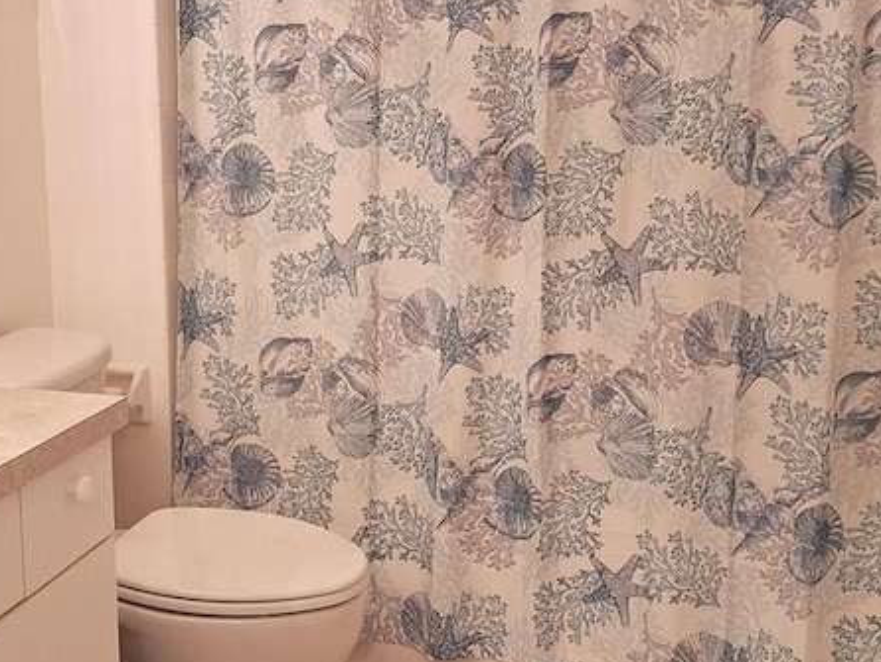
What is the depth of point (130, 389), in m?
2.395
